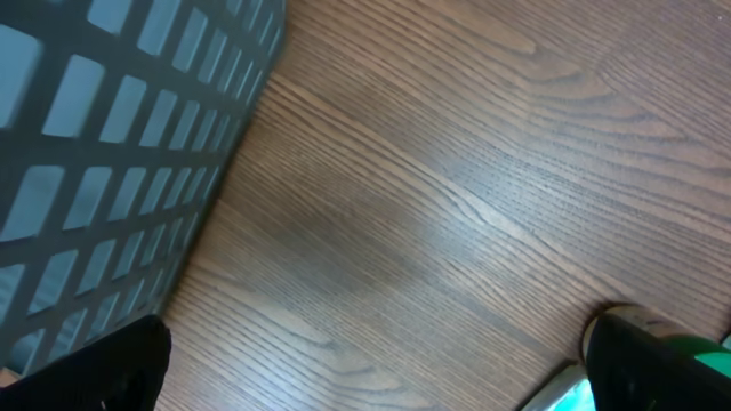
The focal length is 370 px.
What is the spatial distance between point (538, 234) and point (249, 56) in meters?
0.243

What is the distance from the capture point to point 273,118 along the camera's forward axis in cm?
29.9

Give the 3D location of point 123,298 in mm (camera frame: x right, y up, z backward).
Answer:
(-137, -52, -207)

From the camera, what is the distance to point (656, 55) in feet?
0.900

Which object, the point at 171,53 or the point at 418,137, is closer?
the point at 171,53

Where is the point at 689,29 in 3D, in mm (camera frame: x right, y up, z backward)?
(238, 131, -272)

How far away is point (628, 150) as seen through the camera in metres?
0.280

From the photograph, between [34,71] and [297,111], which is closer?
[34,71]

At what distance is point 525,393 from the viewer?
0.297 metres

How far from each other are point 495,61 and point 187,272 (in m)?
0.302

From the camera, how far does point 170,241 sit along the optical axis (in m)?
0.237

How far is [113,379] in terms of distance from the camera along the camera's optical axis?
72 mm

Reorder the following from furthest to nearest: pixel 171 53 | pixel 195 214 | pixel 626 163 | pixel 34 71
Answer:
1. pixel 626 163
2. pixel 195 214
3. pixel 171 53
4. pixel 34 71

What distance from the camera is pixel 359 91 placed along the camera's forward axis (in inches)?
11.52

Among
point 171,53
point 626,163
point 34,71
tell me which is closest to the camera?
point 34,71

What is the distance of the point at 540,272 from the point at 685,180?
12.7 centimetres

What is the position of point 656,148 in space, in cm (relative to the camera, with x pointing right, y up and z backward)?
(22.0, 4.4, -27.8)

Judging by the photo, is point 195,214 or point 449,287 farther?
point 449,287

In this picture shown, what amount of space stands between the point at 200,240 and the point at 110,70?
0.689 feet

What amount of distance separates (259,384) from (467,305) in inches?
7.36

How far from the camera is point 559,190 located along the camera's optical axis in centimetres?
28.5

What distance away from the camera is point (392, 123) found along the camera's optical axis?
11.50 inches

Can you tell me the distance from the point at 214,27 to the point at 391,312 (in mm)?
232
